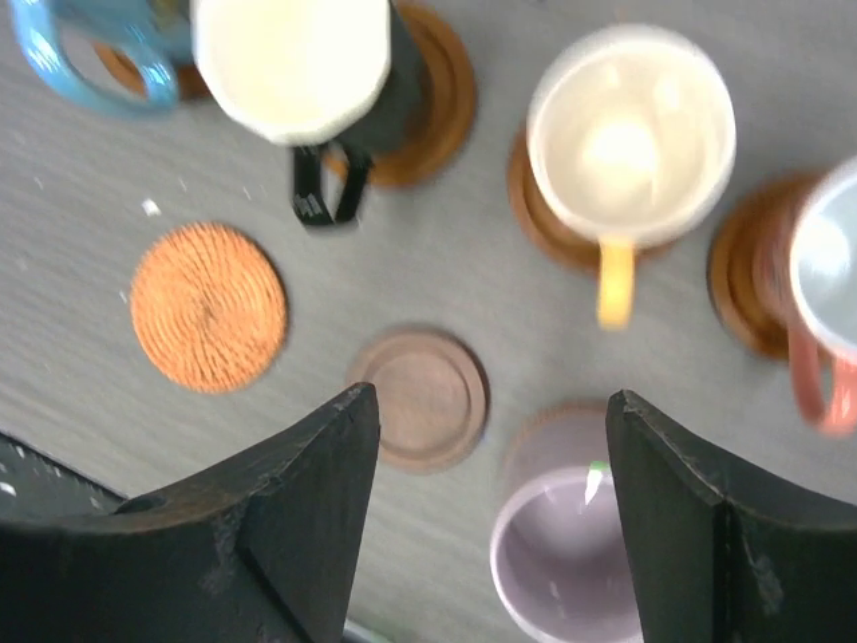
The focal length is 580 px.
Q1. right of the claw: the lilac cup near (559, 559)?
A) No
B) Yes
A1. B

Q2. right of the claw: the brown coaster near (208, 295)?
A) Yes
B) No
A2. B

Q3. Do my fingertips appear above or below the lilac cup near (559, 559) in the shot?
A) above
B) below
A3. A

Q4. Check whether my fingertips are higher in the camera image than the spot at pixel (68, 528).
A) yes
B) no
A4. A

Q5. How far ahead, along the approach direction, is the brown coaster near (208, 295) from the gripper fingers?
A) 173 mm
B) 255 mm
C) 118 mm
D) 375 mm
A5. A

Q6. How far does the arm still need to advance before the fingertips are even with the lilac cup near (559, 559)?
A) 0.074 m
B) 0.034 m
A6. B

